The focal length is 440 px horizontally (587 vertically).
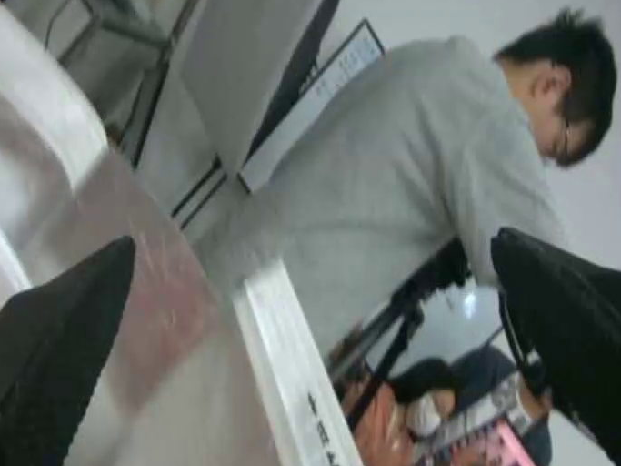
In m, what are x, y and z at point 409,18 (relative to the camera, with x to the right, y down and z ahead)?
(0.550, -0.895, 2.476)

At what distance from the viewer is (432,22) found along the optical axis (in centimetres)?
249.0

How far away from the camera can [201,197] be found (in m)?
2.518

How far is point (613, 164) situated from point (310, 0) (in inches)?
93.04

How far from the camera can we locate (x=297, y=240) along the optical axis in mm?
827

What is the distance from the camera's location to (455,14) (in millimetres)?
2494

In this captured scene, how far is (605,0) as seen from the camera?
2.529 m

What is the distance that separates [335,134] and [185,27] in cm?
208.2

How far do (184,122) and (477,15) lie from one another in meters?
1.788

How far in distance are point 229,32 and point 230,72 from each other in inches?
3.70

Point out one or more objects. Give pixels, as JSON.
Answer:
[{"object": "bag", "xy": [138, 344]}]

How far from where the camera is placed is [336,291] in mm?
854

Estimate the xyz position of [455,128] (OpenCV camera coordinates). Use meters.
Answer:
(0.253, -0.138, 0.796)

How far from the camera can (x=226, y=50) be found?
53.40 inches

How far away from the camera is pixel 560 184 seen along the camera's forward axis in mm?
2699
